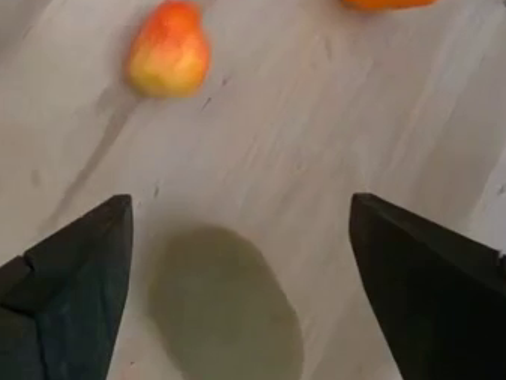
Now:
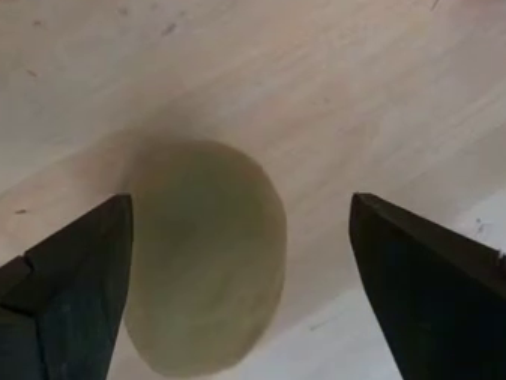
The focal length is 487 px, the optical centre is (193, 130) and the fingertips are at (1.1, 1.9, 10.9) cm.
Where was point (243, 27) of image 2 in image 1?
[206, 160]
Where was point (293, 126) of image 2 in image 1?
[288, 196]
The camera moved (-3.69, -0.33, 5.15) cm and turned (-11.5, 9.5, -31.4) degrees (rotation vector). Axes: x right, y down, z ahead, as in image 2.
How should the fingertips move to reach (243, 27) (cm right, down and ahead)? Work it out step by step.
In image 1: (206, 160)
Lens distortion: small
Corrected for the turn = (206, 160) rotated by (11.5, -9.5, 31.4) degrees = (137, 47)
Shift in x = 137 - 243 = -106 px
Pixels from centre = 137 - 193 = -56 px
Depth = (focal length * move right - pixels from centre * move ahead) / shift = (487 * (-3.69) - (-56) * 5.15) / (-106) = (-1797.03 - (-288.4)) / (-106) = -1508.63 / (-106) = 14.2 cm
Right of the camera = (x - centre x) * depth / focal length = (243 - 193) * 14.2 / 487 = 1.5 cm
Down from the camera = (y - centre y) * depth / focal length = (27 - 130) * 14.2 / 487 = -3.0 cm
From the fingertips = (right, down, depth) - fingertips = (1.5, -3.0, 14.2) - (1.1, 1.9, 10.9) = (0.4, -4.9, 3.3) cm
Between the fingers? no
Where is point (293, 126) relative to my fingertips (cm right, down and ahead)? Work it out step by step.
In image 1: (288, 196)
Lens distortion: small
Corrected for the turn = (288, 196) rotated by (11.5, -9.5, 31.4) degrees = (188, 119)
Shift in x = 188 - 293 = -105 px
Pixels from centre = 188 - 193 = -5 px
Depth = (focal length * move right - pixels from centre * move ahead) / shift = (487 * (-3.69) - (-5) * 5.15) / (-105) = (-1797.03 - (-25.75)) / (-105) = -1771.28 / (-105) = 16.9 cm
Right of the camera = (x - centre x) * depth / focal length = (293 - 193) * 16.9 / 487 = 3.5 cm
Down from the camera = (y - centre y) * depth / focal length = (126 - 130) * 16.9 / 487 = -0.1 cm
From the fingertips = (right, down, depth) - fingertips = (3.5, -0.1, 16.9) - (1.1, 1.9, 10.9) = (2.4, -2.0, 6.0) cm
Between the fingers? no
